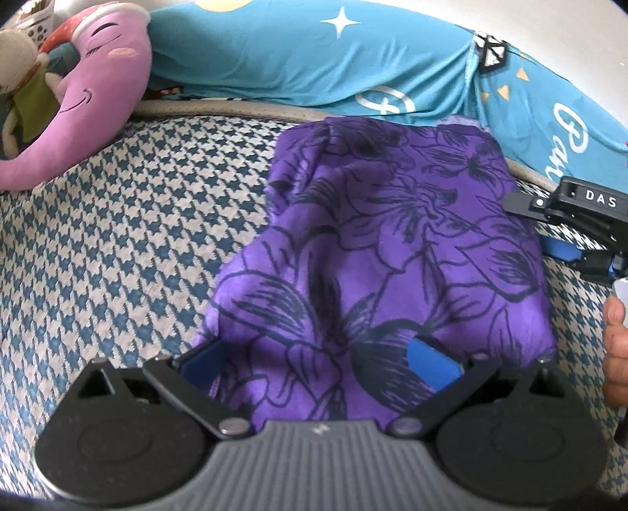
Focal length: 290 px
**I wonder if the point at (520, 180) is further away from the camera than the point at (487, 143). (Y/N)**
Y.

**The point at (195, 61) or the point at (417, 149), farther from camera?**
point at (195, 61)

**What's the depth of the point at (120, 61) in this frame, in m?**
0.224

**Depth to the point at (106, 143), please. [m]**
0.261

**If you measured straight from the point at (195, 61) to the point at (120, 61) with a ruler, what would you get, in m?**
0.131

**What distance separates the point at (139, 198) from the camera, in m?**
0.243

